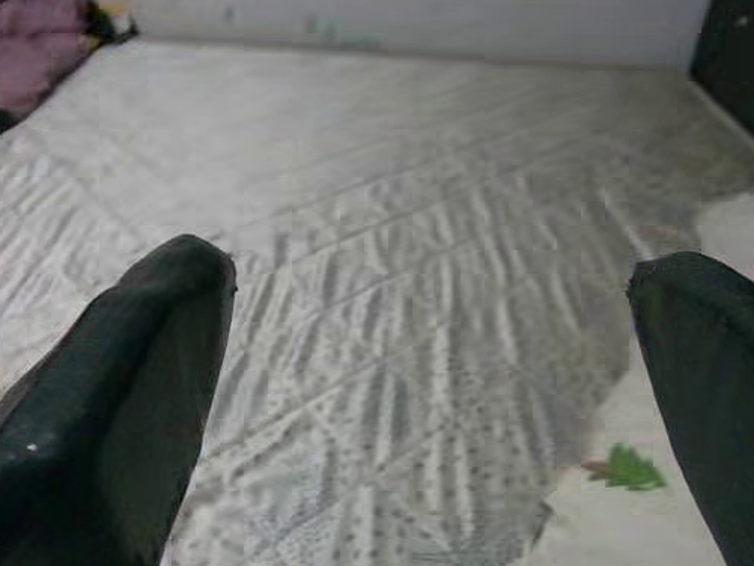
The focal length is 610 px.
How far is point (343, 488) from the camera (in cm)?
50.1
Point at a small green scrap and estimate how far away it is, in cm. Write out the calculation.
Position in the image: (631, 471)
Endpoints: (622, 486), (629, 447)
Size in the image = sqrt((629 - 622)**2 + (486 - 447)**2) = 40 px
True size ~ 2.8 cm
Depth = focal length * true size / size in the image = 610 * 2.8 / 40 = 42.7 cm
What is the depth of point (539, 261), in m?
0.762
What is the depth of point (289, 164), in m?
0.923
